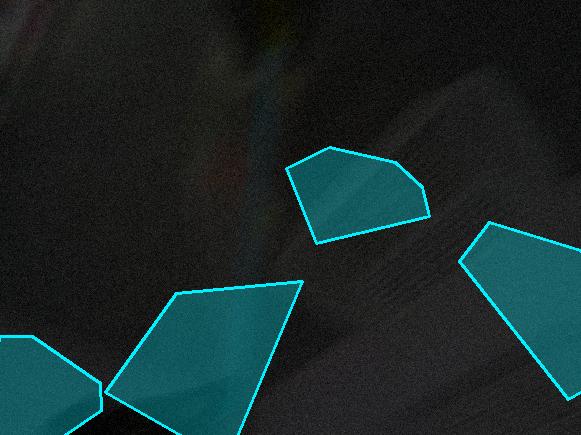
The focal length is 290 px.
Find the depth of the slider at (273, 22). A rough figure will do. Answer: 8 centimetres from the camera.
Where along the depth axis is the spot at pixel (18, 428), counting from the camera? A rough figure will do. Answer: Around 49 centimetres.
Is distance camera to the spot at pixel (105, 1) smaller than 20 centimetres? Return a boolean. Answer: false
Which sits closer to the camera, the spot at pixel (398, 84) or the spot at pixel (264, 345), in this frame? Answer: That would be the spot at pixel (398, 84).
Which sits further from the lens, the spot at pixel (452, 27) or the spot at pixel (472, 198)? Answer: The farther one is the spot at pixel (472, 198).
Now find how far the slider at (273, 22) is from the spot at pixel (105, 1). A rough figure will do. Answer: It comes to 36 centimetres.
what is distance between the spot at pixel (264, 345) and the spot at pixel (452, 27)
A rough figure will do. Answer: Around 64 centimetres, point to point.
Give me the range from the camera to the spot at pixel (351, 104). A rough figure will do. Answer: About 41 centimetres.
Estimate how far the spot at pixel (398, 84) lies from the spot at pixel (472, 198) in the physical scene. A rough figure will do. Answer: Best guess: 23 centimetres.
